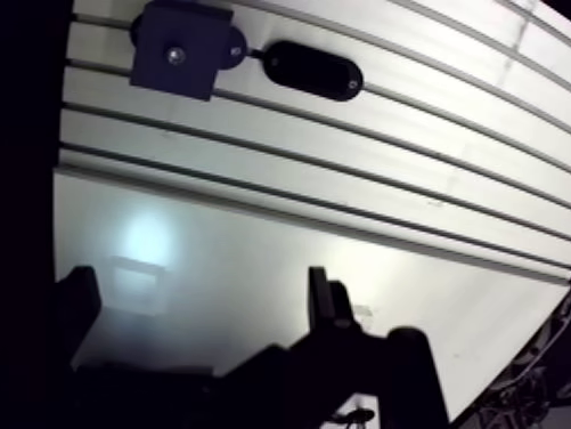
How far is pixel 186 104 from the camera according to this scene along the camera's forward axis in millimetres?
443

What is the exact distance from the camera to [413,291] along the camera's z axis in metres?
0.595

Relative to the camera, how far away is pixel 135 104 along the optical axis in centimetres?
43.9

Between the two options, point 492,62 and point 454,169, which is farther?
point 454,169

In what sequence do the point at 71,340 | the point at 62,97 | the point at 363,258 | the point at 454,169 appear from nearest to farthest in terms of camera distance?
the point at 71,340, the point at 62,97, the point at 454,169, the point at 363,258

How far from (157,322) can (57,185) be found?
0.812ft

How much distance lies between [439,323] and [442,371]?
13.8 cm

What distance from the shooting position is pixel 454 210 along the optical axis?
1.762 ft

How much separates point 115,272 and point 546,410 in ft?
9.081

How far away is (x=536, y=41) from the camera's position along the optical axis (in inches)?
16.29

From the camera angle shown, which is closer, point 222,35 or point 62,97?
point 222,35

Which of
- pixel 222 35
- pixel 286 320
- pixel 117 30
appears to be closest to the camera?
pixel 222 35

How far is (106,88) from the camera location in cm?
42.5

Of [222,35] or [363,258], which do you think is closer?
[222,35]

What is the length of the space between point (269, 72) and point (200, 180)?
0.152 m

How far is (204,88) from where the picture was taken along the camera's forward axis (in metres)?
0.365

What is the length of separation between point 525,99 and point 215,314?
1.629ft

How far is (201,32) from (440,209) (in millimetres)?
363

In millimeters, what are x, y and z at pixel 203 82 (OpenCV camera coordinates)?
(-71, -114, 363)

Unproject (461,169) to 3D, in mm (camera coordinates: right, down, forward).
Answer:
(216, -56, 505)

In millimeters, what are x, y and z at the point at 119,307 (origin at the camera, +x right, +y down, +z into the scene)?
(-237, 131, 581)

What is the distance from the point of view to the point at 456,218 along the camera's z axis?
545 millimetres

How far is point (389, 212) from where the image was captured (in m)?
0.533
